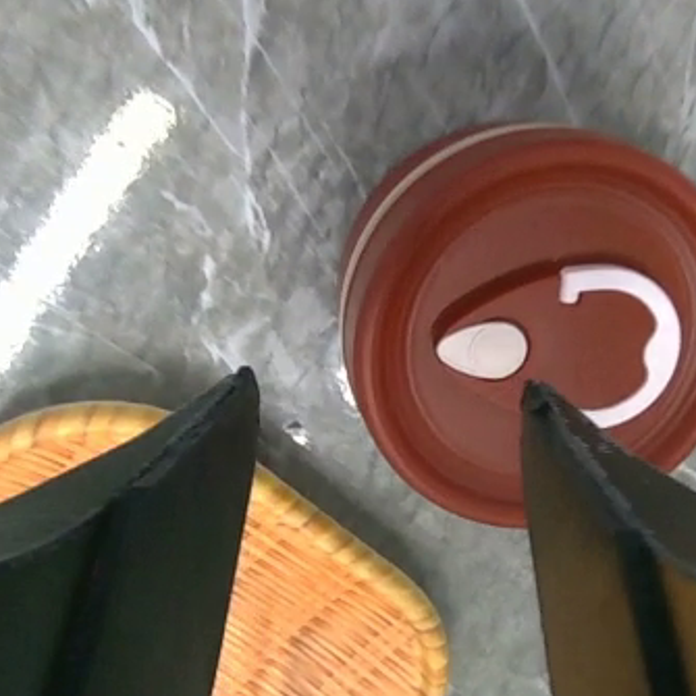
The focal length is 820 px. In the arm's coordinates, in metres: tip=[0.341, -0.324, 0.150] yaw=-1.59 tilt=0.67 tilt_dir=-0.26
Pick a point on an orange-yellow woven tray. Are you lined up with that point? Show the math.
Orange-yellow woven tray: pixel (333, 653)
Where the gripper would land if it went straight down: (353, 309)
Offset right in the image ~ -0.003 m
Offset up in the image ~ -0.148 m
Image right, in the arm's axes = (cos(yaw), sin(yaw)) = (cos(-1.59), sin(-1.59)) = (-0.019, -1.000)
Image up, in the arm's axes = (-sin(yaw), cos(yaw)) = (1.000, -0.019)
Move = offset right * image right + offset up * image up = -0.003 * (-0.019, -1.000) + (-0.148) * (1.000, -0.019) = (-0.148, 0.006) m
Target = tip + move = (0.341, -0.324) + (-0.148, 0.006) = (0.193, -0.318) m
Length of the move = sqrt((-0.148)**2 + 0.006**2) = 0.148 m
Lined up (within 0.02 m)? 0.148 >= 0.02, so no
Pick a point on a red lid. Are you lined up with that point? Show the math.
Red lid: pixel (522, 254)
Where the gripper would land if it went straight down: (353, 309)
Offset right in the image ~ 0.045 m
Offset up in the image ~ 0.014 m
Image right, in the arm's axes = (cos(yaw), sin(yaw)) = (cos(-1.59), sin(-1.59)) = (-0.019, -1.000)
Image up, in the arm's axes = (-sin(yaw), cos(yaw)) = (1.000, -0.019)
Move = offset right * image right + offset up * image up = 0.045 * (-0.019, -1.000) + 0.014 * (1.000, -0.019) = (0.013, -0.045) m
Target = tip + move = (0.341, -0.324) + (0.013, -0.045) = (0.354, -0.369) m
Length of the move = sqrt(0.013**2 + (-0.045)**2) = 0.047 m
Lined up (within 0.02 m)? 0.047 >= 0.02, so no
